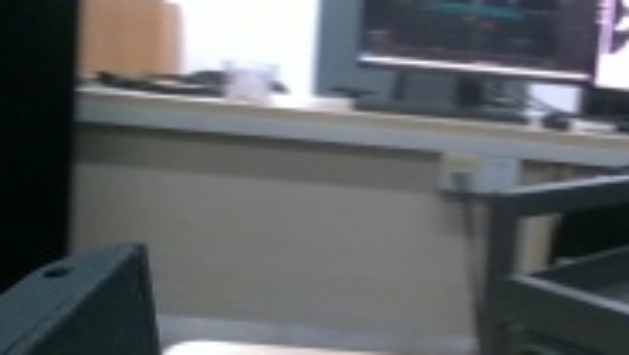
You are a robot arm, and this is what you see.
1. The spot at 319,282 or the spot at 201,346: which one is nearer the camera? Answer in a sentence.
The spot at 201,346 sits closer.
2. How far back from the lens is the spot at 427,299? Answer in a sentence.
I'd say 1.69 m.
3. Tell me the distance from the camera to the spot at 180,133. Answer in a sentence.
It's about 1.72 m away.
4. Range to the spot at 126,99? Tell me briefly.
Somewhere near 1.71 m.
5. Depth of the spot at 187,241 from the viewer? Answer in a sentence.
It's about 1.76 m away.
6. Q: distance between the spot at 427,299 and the spot at 126,99? Answer in a sentence.
It's about 0.80 m.
7. How much distance separates the camera from the spot at 319,322? Answer in a sentence.
The camera is 1.75 m from the spot at 319,322.
